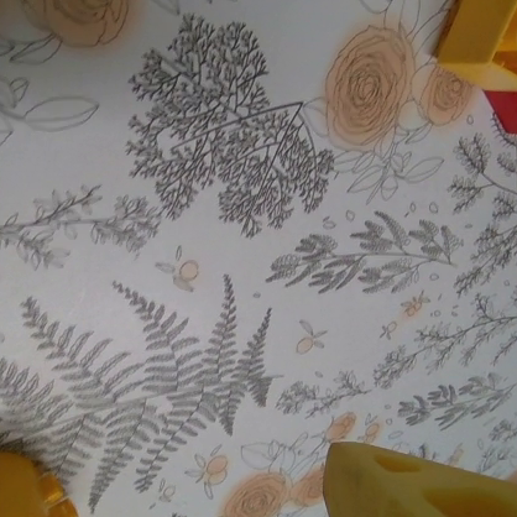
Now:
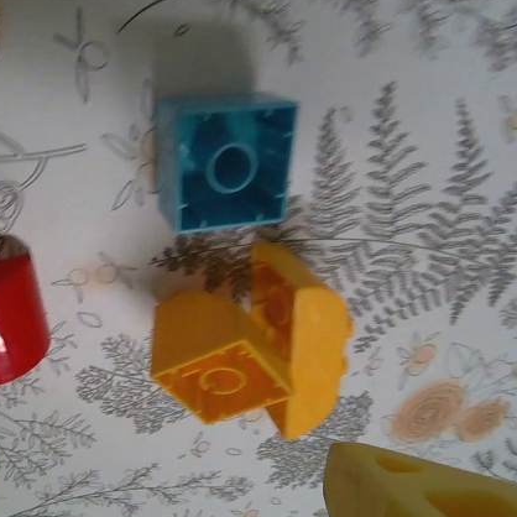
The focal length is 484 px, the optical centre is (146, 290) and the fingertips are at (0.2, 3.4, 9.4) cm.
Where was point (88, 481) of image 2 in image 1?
out of view
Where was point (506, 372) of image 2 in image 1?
[317, 444]
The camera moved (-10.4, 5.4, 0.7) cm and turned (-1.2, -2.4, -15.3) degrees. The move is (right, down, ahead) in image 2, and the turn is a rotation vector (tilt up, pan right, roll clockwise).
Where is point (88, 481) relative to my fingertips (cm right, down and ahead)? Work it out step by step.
Same point in image 1: out of view, so can't triangulate
Depth ≈ 20.2 cm
Right of the camera = (x − centre x) × depth / focal length = (88 − 146) × 20.2 / 484 = -2.4 cm
Down from the camera = (y − centre y) × depth / focal length = (481 − 290) × 20.2 / 484 = 8.0 cm
Offset = (right, down, depth) − fingertips = (-2.4, 8.0, 20.2) − (0.2, 3.4, 9.4) = (-2.6, 4.6, 10.8) cm
Between the fingers? no
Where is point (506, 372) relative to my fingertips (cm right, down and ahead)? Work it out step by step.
Same point in image 1: (317, 444)
Lens distortion: small
Corrected for the turn = (317, 444) rotated by (1.2, 2.4, 15.3) degrees = (293, 478)
Disparity in x = 293 − 506 = -213 px
Pixels from centre = 293 − 146 = 147 px
Depth = (focal length × move right − pixels from centre × move ahead) / disparity = (484 × (-10.4) − 147 × 0.7) / (-213) = (-5033.6 − 102.9) / (-213) = -5136.5 / (-213) = 24.1 cm
Right of the camera ≈ 18.2 cm
Down from the camera ≈ 4.2 cm
Offset = (right, down, depth) − fingertips = (18.2, 4.2, 24.1) − (0.2, 3.4, 9.4) = (18.0, 0.8, 14.7) cm
Between the fingers? no
